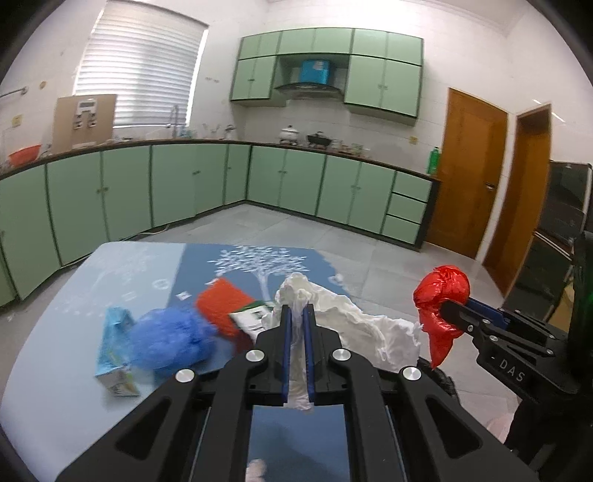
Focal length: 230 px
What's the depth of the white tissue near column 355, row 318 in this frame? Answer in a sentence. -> The white tissue near column 355, row 318 has a depth from the camera of 5.1 in.
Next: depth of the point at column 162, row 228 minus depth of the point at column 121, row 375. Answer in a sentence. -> In this image, the point at column 162, row 228 is behind the point at column 121, row 375 by roughly 62.4 in.
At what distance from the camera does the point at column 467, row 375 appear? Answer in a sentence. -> From the viewpoint of this photo, the point at column 467, row 375 is 29.5 in away.
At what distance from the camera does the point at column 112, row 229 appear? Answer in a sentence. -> The point at column 112, row 229 appears at a camera distance of 49.4 in.
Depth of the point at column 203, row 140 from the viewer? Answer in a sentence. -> Looking through the camera, the point at column 203, row 140 is about 70.3 in away.
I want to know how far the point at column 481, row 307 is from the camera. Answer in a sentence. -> Relative to the camera, the point at column 481, row 307 sits at a depth of 6.0 in.
